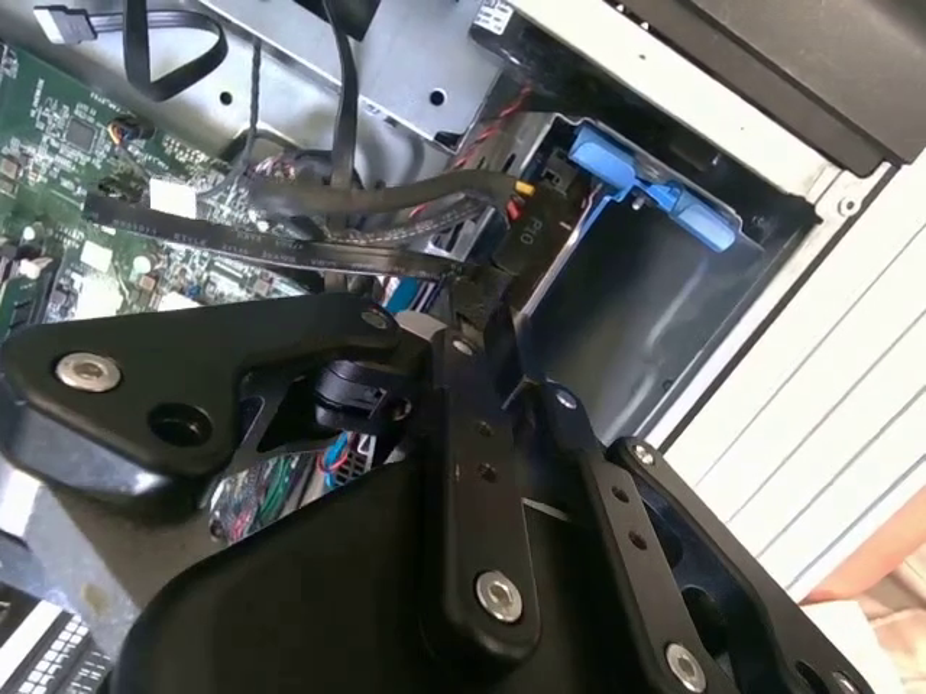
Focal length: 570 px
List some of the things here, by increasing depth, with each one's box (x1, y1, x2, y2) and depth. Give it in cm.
1. blue plastic latch: [570, 126, 739, 252], 13.7 cm
2. green circuit board: [0, 39, 301, 340], 26.4 cm

